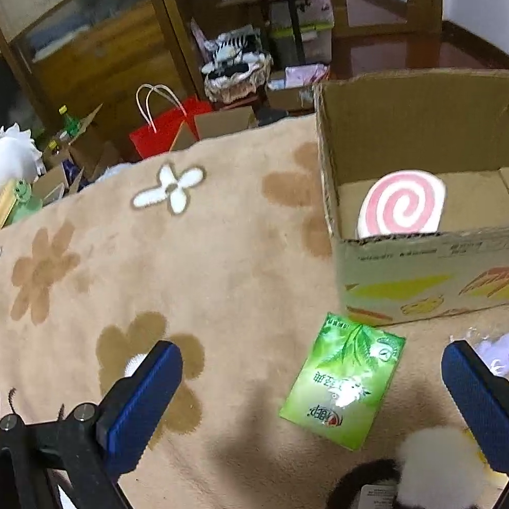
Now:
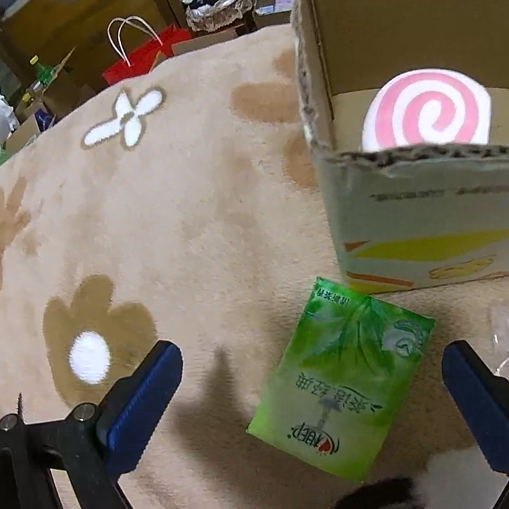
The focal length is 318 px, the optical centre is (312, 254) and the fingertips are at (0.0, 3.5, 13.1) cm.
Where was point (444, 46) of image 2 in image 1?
[420, 146]
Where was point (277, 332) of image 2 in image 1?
[299, 353]
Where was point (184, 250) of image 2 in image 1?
[227, 296]
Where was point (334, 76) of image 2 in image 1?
[339, 173]
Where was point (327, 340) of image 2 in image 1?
[334, 350]
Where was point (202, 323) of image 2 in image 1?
[242, 348]
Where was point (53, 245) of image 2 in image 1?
[106, 285]
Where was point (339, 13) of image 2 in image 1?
[344, 128]
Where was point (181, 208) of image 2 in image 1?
[224, 265]
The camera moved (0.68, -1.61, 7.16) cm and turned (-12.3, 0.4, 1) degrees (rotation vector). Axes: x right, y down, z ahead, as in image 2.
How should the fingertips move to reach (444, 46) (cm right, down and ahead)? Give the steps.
In image 1: (420, 146)
Lens distortion: too large to triangulate
Estimated depth ≈ 15.4 cm
Right of the camera ≈ 8.2 cm
Down from the camera ≈ -12.9 cm
From the fingertips = (right, down, depth) − fingertips = (8.2, -12.9, 15.4) − (0.0, 3.5, 13.1) = (8.2, -16.4, 2.3) cm
If I closed now, would that point be between the fingertips? no
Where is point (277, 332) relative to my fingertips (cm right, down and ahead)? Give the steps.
In image 1: (299, 353)
Lens distortion: small
With the camera's turn undone = (299, 353) rotated by (12.3, -0.4, -1) degrees = (298, 282)
Disparity in y = 282 − 332 = -50 px
Pixels from centre = 282 − 254 = 28 px
Depth = (focal length × move down − pixels from centre × move ahead) / disparity = (318 × (-1.61) − 28 × 7.16) / (-50) = (-511.98 − 200.48) / (-50) = -712.46 / (-50) = 14.2 cm
Right of the camera = (x − centre x) × depth / focal length = (277 − 312) × 14.2 / 318 = -1.6 cm
Down from the camera = (y − centre y) × depth / focal length = (332 − 254) × 14.2 / 318 = 3.5 cm
From the fingertips = (right, down, depth) − fingertips = (-1.6, 3.5, 14.2) − (0.0, 3.5, 13.1) = (-1.6, 0.0, 1.1) cm
If I closed now, would that point be between the fingertips? maybe
